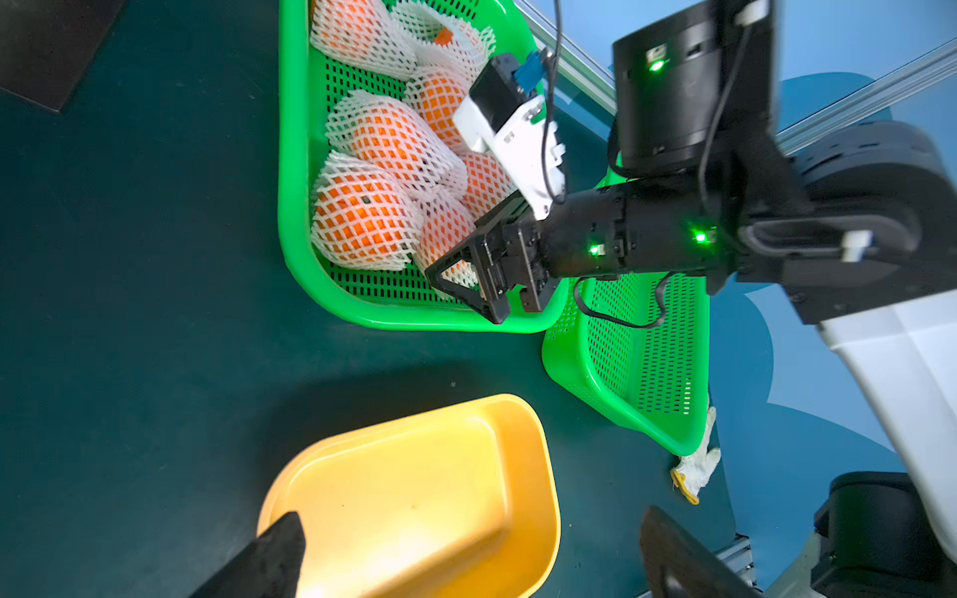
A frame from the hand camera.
- What left-right and up-down translation of the end effector aligns it with the oranges, leaving depth alone?
[A] 0.086 m left / 0.042 m down
[B] 0.086 m right / 0.042 m down
[C] 0.086 m right / 0.042 m up
[D] 0.086 m left / 0.042 m up
- [D] 0.086 m left / 0.042 m up
- How far off is the yellow tray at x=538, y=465 from the hand's fingertips?
[A] 0.263 m
[B] 0.415 m
[C] 0.655 m
[D] 1.034 m
- [A] 0.263 m
